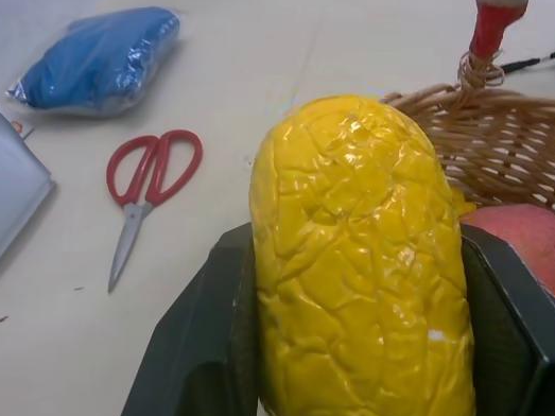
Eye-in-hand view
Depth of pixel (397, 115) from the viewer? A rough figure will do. approximately 0.09m
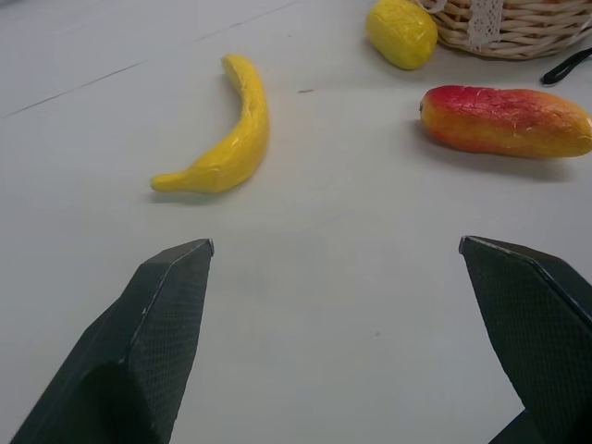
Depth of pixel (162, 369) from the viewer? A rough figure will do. approximately 0.07m
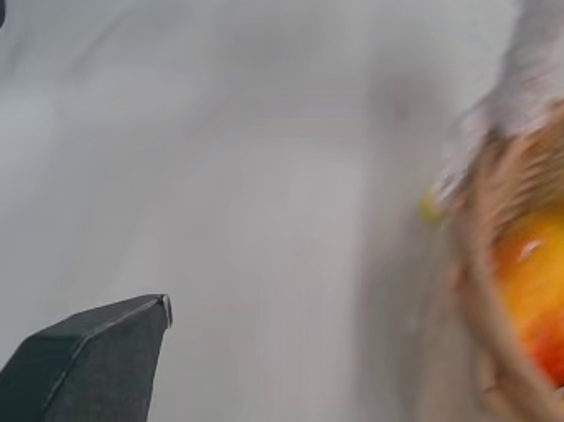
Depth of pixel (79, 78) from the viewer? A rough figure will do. approximately 0.42m
